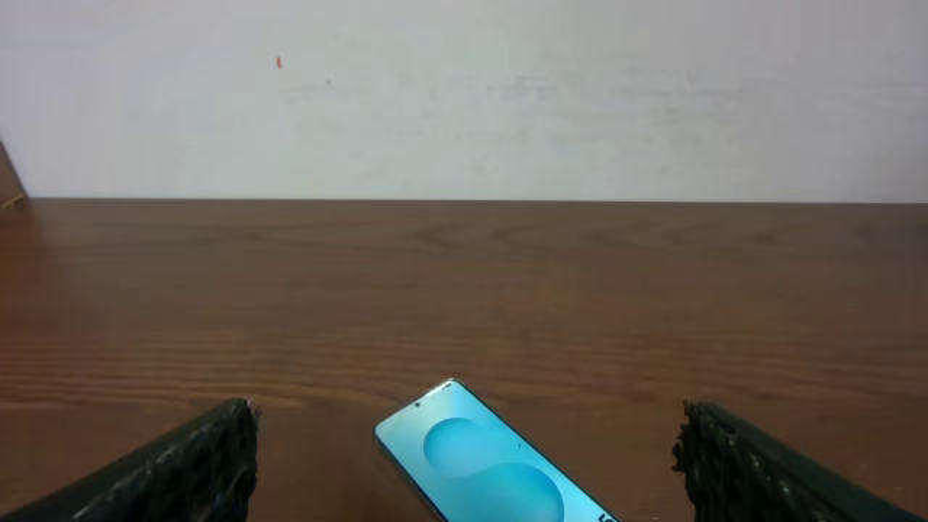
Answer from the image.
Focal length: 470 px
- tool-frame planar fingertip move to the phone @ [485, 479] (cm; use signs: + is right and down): (+1.0, +15.1)
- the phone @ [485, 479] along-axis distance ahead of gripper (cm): 11.1
